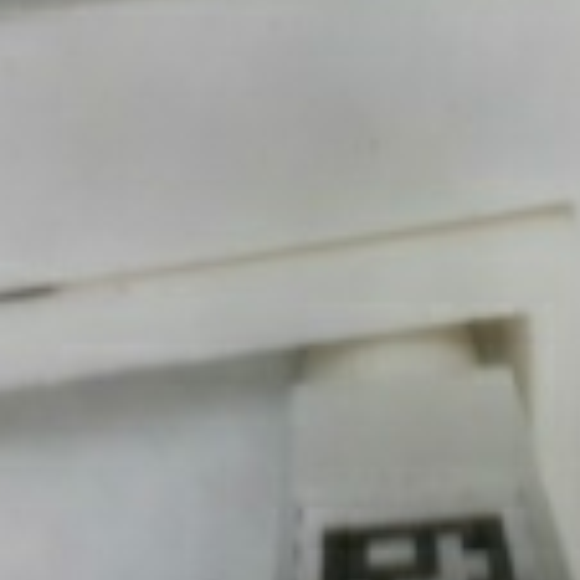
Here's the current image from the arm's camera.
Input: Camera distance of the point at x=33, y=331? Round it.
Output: 0.11 meters
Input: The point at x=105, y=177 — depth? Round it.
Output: 0.11 meters
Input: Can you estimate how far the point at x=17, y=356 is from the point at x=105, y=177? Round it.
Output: 0.02 meters
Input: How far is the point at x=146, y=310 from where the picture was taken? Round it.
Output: 0.11 meters
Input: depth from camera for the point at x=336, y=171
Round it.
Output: 0.11 meters
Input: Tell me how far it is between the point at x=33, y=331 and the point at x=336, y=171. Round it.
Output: 0.04 meters
